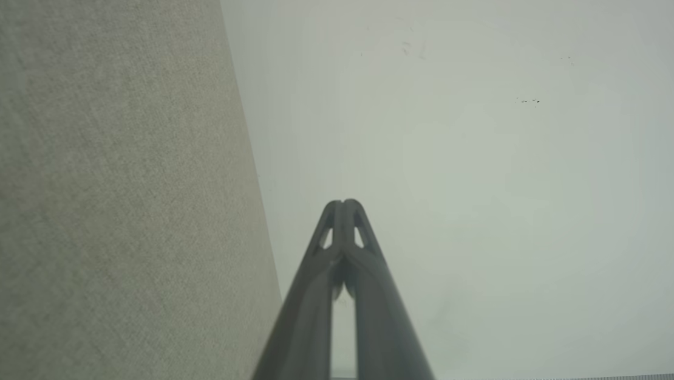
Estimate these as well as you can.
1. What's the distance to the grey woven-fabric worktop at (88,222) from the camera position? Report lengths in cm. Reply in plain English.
The camera sees the grey woven-fabric worktop at (88,222) at a depth of 15.6 centimeters.
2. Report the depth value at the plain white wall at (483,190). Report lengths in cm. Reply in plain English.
From the lens, the plain white wall at (483,190) is about 63.4 centimeters away.
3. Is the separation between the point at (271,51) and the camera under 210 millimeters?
no
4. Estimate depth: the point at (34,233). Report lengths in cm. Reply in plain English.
Measured from the camera, the point at (34,233) is 13.0 centimeters away.
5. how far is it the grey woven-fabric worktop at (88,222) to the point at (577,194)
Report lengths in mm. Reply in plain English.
The direct distance between the grey woven-fabric worktop at (88,222) and the point at (577,194) works out to 798 millimeters.
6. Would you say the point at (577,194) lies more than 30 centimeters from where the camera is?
yes
